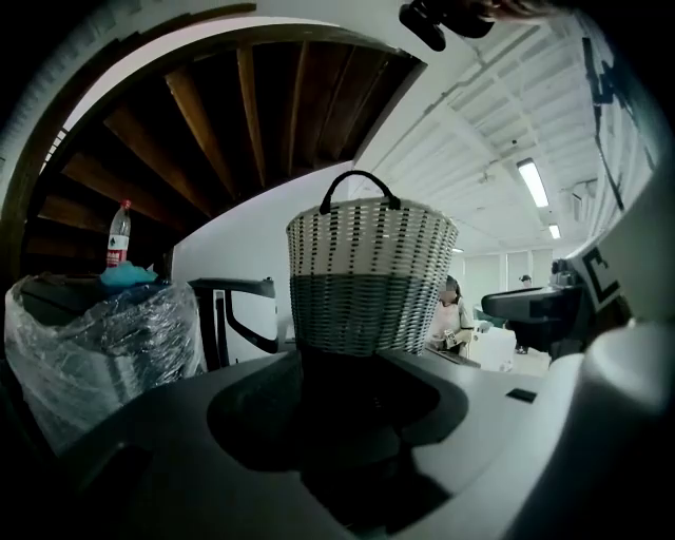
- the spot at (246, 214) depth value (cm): 142
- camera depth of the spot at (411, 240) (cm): 26
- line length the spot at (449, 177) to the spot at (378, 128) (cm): 148
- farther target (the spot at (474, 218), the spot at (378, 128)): spot at (474, 218)
